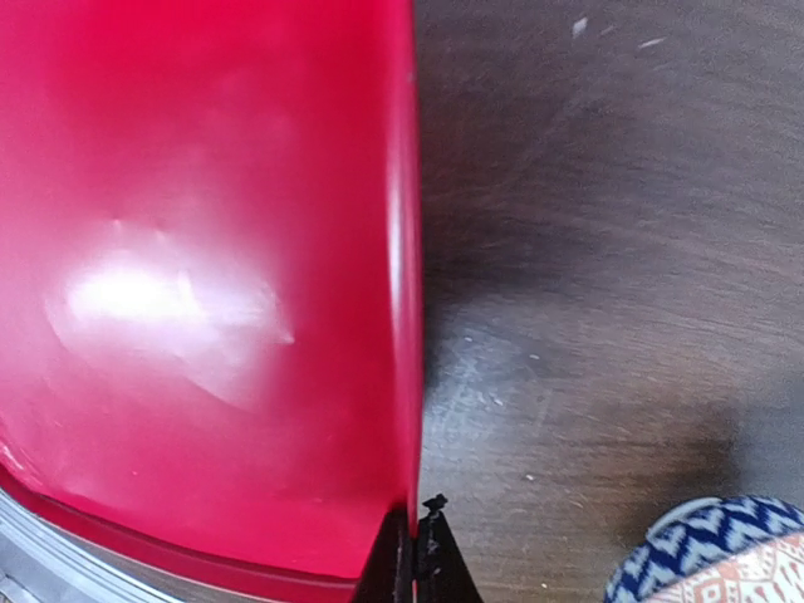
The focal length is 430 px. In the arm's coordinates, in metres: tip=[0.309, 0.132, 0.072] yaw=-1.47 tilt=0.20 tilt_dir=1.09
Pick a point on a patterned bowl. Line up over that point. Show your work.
Patterned bowl: pixel (710, 553)
Going straight down, the gripper lands at: (441, 401)
Offset right in the image ~ 0.097 m
Offset up in the image ~ -0.033 m
Image right, in the arm's axes = (cos(yaw), sin(yaw)) = (cos(-1.47), sin(-1.47)) = (0.101, -0.995)
Image up, in the arm's axes = (-sin(yaw), cos(yaw)) = (0.995, 0.101)
Move = offset right * image right + offset up * image up = 0.097 * (0.101, -0.995) + (-0.033) * (0.995, 0.101) = (-0.023, -0.100) m
Goal = tip + move = (0.309, 0.132) + (-0.023, -0.100) = (0.286, 0.032) m
Distance to move = sqrt((-0.023)**2 + (-0.100)**2) = 0.103 m
Lined up before moving (within 0.02 m)? 0.103 >= 0.02, so no
